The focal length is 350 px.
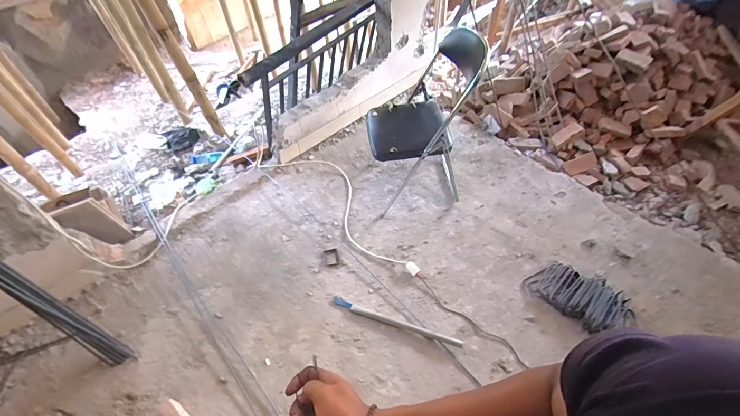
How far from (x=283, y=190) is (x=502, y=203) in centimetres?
116.9

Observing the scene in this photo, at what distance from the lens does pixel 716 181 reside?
1752mm

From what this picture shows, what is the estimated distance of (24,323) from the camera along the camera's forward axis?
153.2 centimetres

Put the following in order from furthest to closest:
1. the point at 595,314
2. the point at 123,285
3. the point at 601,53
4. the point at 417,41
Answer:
the point at 417,41, the point at 601,53, the point at 123,285, the point at 595,314

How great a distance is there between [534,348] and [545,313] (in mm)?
143

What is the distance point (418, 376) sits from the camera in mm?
1329

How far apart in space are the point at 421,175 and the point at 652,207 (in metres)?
1.142

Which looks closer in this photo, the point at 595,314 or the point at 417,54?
the point at 595,314

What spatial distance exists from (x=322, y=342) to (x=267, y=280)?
0.409m

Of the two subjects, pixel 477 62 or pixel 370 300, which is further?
pixel 370 300

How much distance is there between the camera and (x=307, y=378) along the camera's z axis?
46.9cm

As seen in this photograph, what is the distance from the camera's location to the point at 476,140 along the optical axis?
2114 millimetres

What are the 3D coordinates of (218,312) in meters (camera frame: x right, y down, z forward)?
(-0.663, 0.458, 1.542)

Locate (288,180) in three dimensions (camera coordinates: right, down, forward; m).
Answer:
(-0.459, -0.154, 2.002)

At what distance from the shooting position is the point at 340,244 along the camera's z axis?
5.662ft

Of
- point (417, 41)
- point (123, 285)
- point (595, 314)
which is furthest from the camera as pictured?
point (417, 41)

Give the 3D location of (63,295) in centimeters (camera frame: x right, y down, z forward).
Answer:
(-133.2, 38.2, 153.5)

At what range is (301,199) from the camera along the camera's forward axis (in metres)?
1.920

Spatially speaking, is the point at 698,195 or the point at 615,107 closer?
the point at 698,195

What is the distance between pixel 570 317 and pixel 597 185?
0.746 meters

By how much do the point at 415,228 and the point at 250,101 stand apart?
175.3 cm

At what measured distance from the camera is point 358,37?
2215 millimetres

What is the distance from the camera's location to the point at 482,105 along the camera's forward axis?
2273 mm
